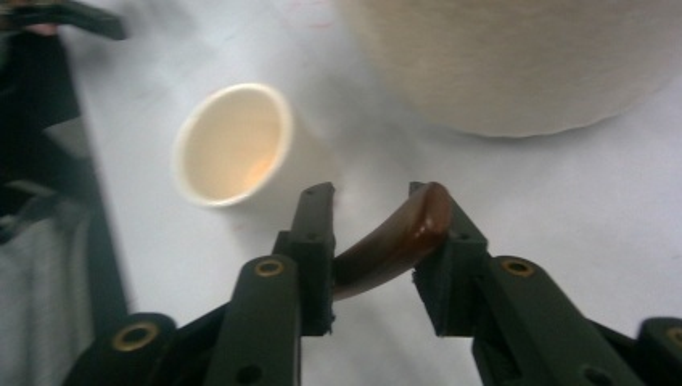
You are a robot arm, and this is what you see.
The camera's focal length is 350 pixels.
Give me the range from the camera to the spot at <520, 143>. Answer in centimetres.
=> 18.0cm
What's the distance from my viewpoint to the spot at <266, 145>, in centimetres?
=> 20.4cm
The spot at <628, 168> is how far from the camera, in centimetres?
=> 16.0cm
